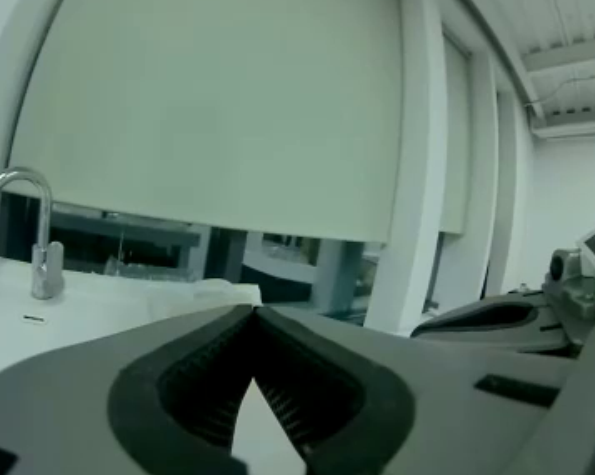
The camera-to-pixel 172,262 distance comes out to 50 inches.
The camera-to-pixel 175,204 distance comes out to 27 inches.
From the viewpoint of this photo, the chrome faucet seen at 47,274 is 13 inches away.
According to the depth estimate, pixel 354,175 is 42 inches from the camera.
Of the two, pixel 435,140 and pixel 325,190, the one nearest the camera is pixel 325,190.
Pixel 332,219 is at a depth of 41 inches.
